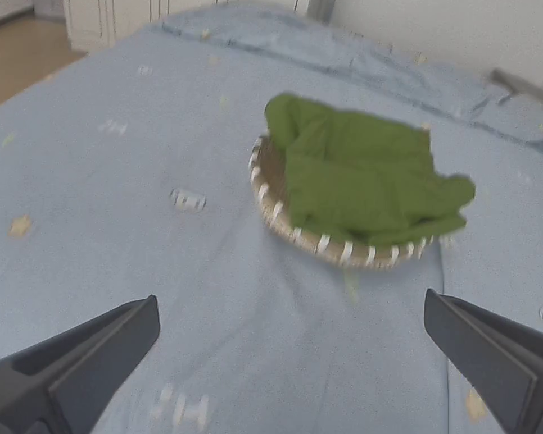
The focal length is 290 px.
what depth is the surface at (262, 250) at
37.7 cm
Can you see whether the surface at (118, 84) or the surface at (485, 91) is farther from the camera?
the surface at (485, 91)
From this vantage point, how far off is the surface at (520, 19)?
112.5 cm
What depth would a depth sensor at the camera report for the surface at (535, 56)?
123.9 cm
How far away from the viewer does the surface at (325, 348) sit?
30.9 cm
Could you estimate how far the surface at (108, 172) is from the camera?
41.5 cm
